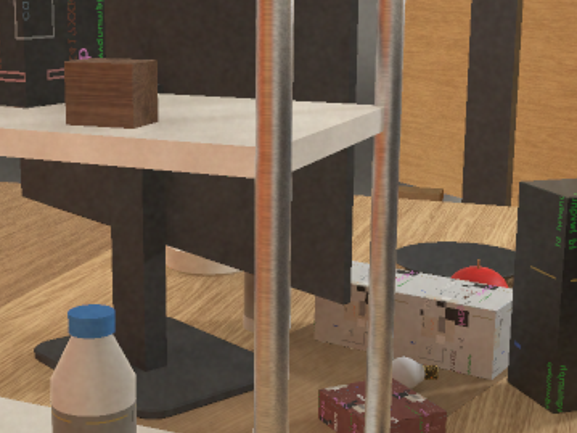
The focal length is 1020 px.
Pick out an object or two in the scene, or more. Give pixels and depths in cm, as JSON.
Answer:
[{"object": "bottle", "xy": [94, 432], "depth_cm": 64.2}, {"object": "bulb", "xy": [412, 372], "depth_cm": 94.7}]

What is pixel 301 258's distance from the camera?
2.684ft

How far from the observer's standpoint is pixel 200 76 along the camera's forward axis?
0.884 m

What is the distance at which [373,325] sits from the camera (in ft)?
2.399

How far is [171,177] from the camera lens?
937mm

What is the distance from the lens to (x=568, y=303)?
2.940ft

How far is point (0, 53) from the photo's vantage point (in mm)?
672

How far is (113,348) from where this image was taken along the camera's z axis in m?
0.652

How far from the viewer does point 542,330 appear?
0.923 m
